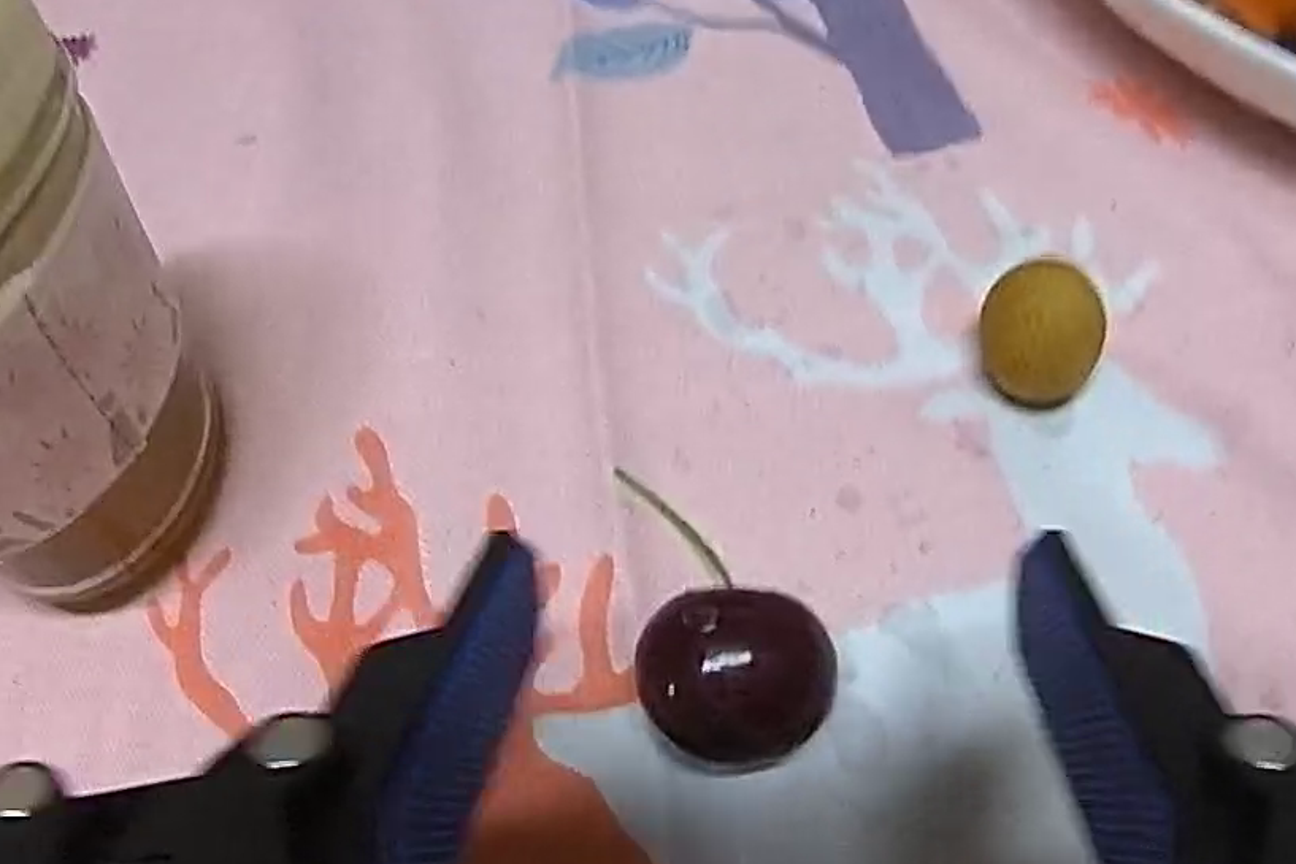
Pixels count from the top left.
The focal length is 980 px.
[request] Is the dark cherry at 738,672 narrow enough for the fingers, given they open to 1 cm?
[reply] no
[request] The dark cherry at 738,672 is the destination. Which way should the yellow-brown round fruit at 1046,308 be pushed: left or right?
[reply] left
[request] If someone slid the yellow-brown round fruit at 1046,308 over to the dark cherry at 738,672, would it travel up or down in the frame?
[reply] down
